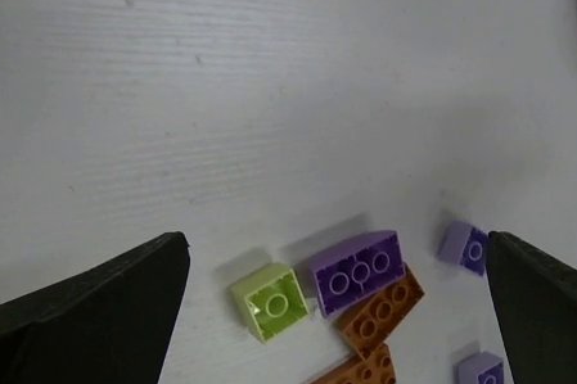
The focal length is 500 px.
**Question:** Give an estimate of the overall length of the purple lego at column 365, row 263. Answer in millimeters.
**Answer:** 59 mm

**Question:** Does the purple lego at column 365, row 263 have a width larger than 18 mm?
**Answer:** yes

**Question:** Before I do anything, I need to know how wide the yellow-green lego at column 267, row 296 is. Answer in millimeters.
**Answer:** 34 mm

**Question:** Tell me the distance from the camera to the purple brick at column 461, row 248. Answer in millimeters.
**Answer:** 359 mm

